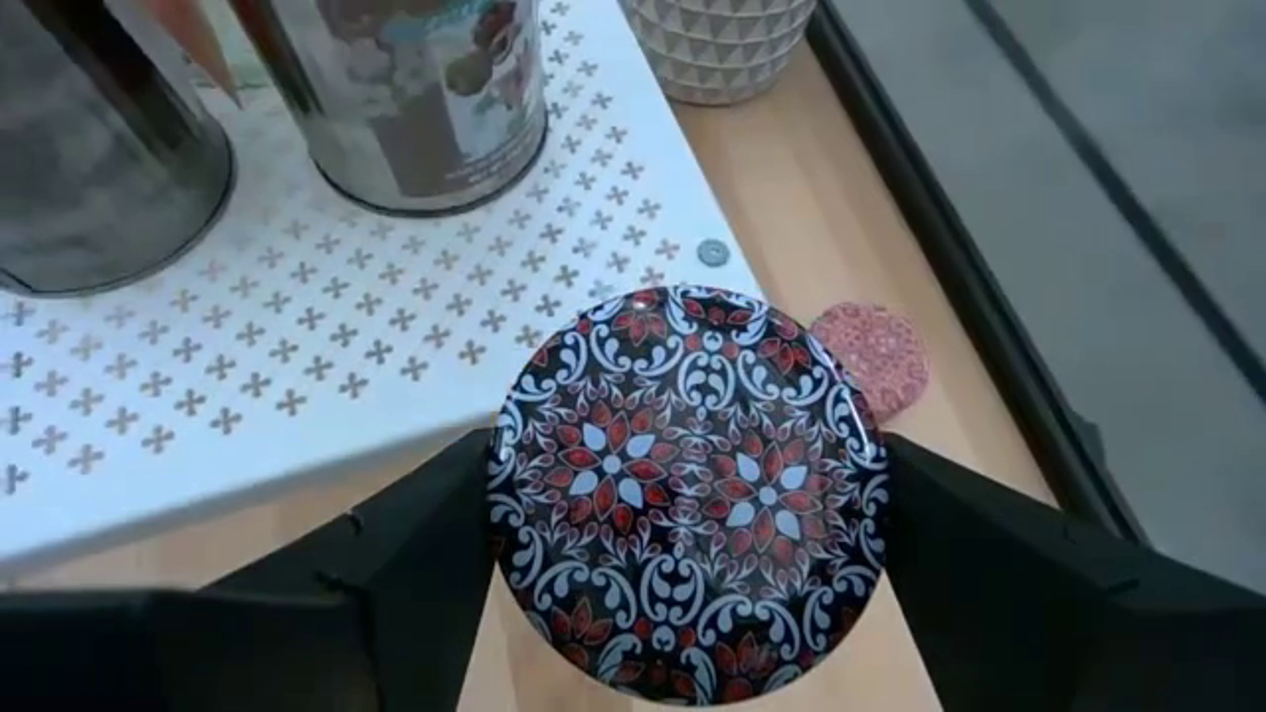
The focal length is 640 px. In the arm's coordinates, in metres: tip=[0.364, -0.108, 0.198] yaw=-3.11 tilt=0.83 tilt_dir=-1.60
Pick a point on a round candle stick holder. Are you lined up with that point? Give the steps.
Round candle stick holder: pixel (681, 493)
Where the gripper would land if it went straight down: (691, 464)
Offset right in the image ~ -0.005 m
Offset up in the image ~ -0.010 m
Image right, in the arm's axes = (cos(yaw), sin(yaw)) = (cos(-3.11), sin(-3.11)) = (-1.000, -0.032)
Image up, in the arm's axes = (-sin(yaw), cos(yaw)) = (0.032, -1.000)
Move = offset right * image right + offset up * image up = -0.005 * (-1.000, -0.032) + (-0.010) * (0.032, -1.000) = (0.005, 0.010) m
New position = tip + move = (0.364, -0.108) + (0.005, 0.010) = (0.369, -0.098) m
Length of the move = sqrt(0.005**2 + 0.010**2) = 0.011 m
Lined up (within 0.02 m)? 0.011 < 0.02, so yes
